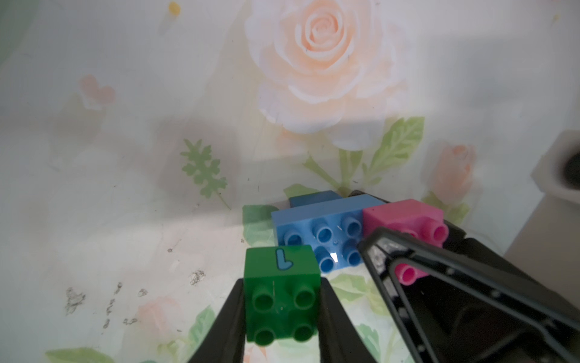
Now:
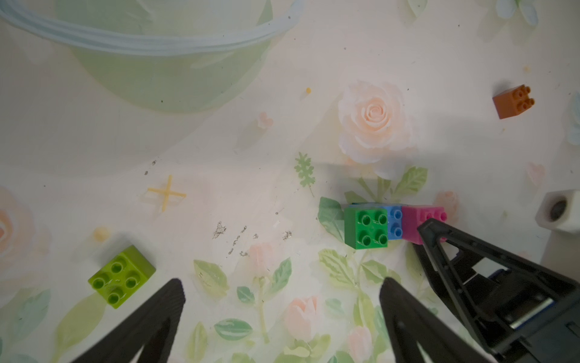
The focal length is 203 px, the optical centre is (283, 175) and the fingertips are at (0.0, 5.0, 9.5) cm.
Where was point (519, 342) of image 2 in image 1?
out of view
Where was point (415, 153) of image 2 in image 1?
[403, 95]
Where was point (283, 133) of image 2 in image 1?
[145, 111]
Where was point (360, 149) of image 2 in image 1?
[302, 109]
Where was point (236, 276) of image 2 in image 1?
[129, 353]
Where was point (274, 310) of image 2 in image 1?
out of view
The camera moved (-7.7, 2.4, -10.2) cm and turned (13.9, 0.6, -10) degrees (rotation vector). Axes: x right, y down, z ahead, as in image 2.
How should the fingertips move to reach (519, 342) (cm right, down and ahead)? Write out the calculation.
Same point in image 1: out of view, so can't triangulate
Estimated depth ≈ 14.1 cm
Right of the camera ≈ 16.3 cm
Down from the camera ≈ 10.8 cm
Offset = (right, down, depth) - fingertips = (16.3, 10.8, 14.1) - (0.0, 5.0, 9.5) = (16.3, 5.8, 4.6) cm
If I closed now, would that point be between the fingertips? no
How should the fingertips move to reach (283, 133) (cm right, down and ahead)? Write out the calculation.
Same point in image 1: (145, 111)
Lens distortion: small
Without the rotation = (145, 111) rotated by (-13.9, -0.6, 10) degrees = (158, 140)
Disparity in x = 158 - 283 = -125 px
Pixels from centre = 158 - 283 = -125 px
Depth = (focal length * move right - pixels from centre * move ahead) / disparity = (203 * (-7.7) - (-125) * (-10.2)) / (-125) = (-1563.1 - 1275) / (-125) = -2838.1 / (-125) = 22.7 cm
Right of the camera ≈ 0.0 cm
Down from the camera ≈ -4.4 cm
Offset = (right, down, depth) - fingertips = (0.0, -4.4, 22.7) - (0.0, 5.0, 9.5) = (0.0, -9.4, 13.2) cm
If I closed now, would that point be between the fingertips? no
